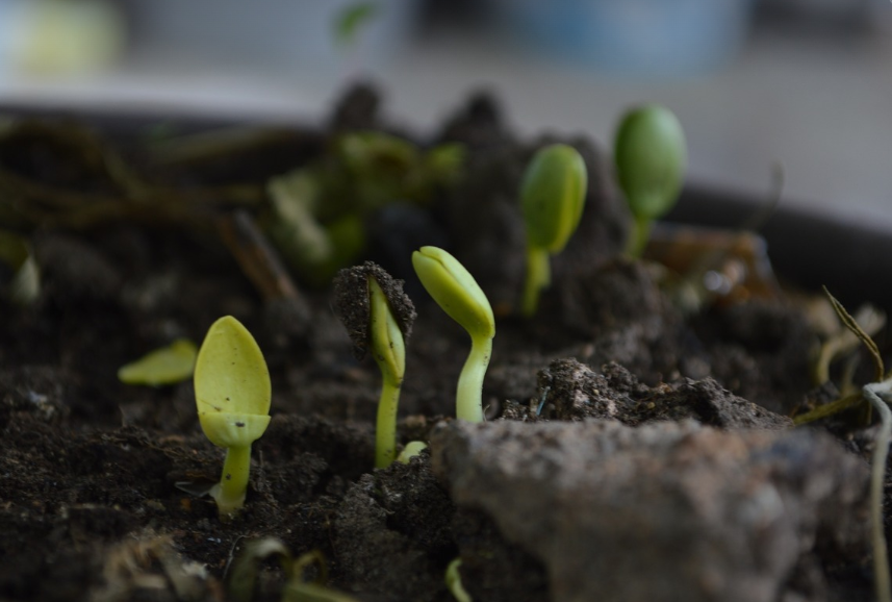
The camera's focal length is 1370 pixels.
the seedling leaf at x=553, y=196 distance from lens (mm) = 249
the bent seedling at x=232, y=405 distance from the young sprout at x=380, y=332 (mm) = 24
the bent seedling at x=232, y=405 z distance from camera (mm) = 201
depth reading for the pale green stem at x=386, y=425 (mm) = 215
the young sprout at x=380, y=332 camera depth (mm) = 203
